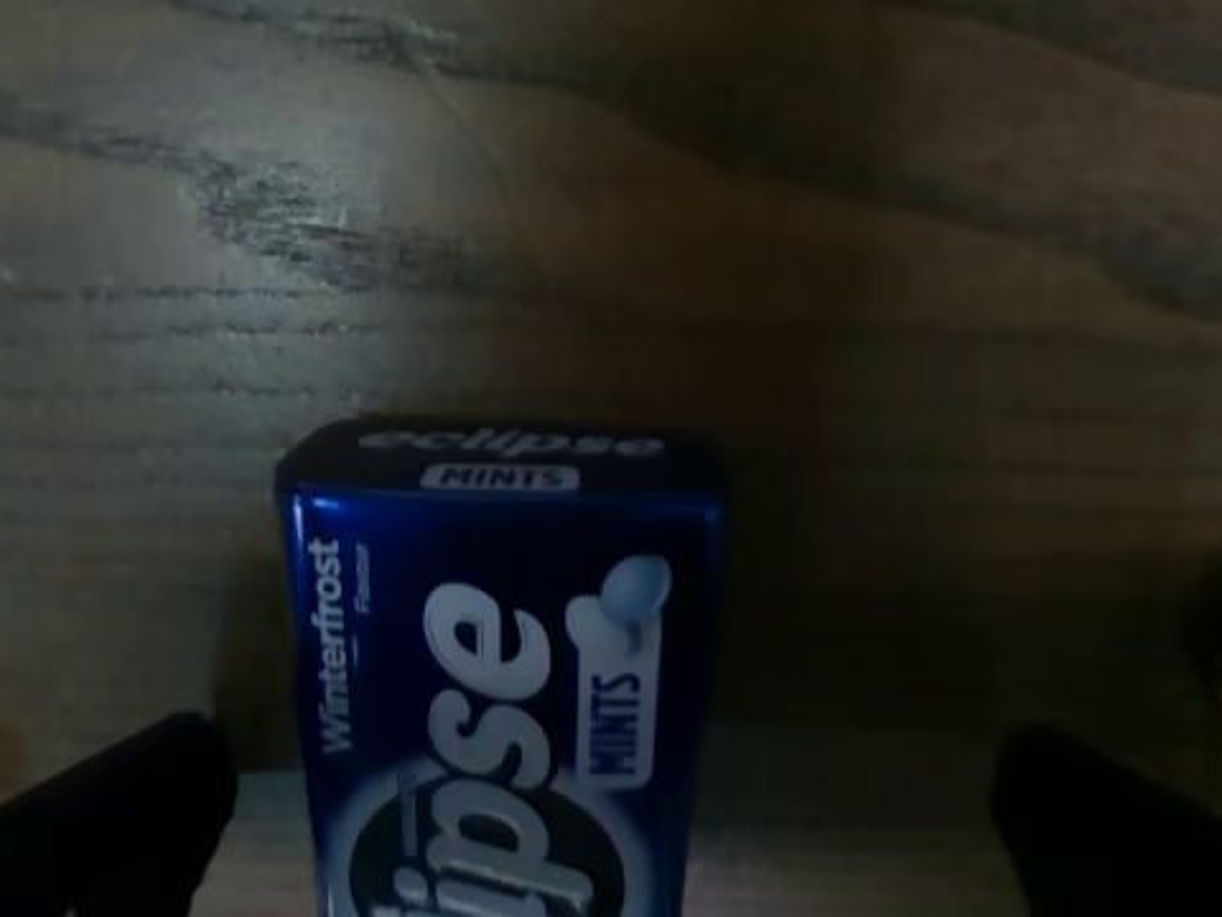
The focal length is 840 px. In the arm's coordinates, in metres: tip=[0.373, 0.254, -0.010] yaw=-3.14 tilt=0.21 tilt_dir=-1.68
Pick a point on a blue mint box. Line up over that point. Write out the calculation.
Blue mint box: at (502, 676)
Spot straight below the gripper: (621, 722)
Gap right in the image ≈ -0.011 m
Gap up in the image ≈ 0.019 m
Image right, in the arm's axes = (cos(yaw), sin(yaw)) = (cos(-3.14), sin(-3.14)) = (-1.000, -0.002)
Image up, in the arm's axes = (-sin(yaw), cos(yaw)) = (0.002, -1.000)
Move = gap right × image right + gap up × image up = -0.011 × (-1.000, -0.002) + 0.019 × (0.002, -1.000) = (0.011, -0.019) m
Goal = tip + move = (0.373, 0.254) + (0.011, -0.019) = (0.384, 0.235) m
Distance to move = √(0.011² + (-0.019)²) = 0.022 m
Lined up to begin with (within 0.02 m)? 0.022 ≥ 0.02, so no
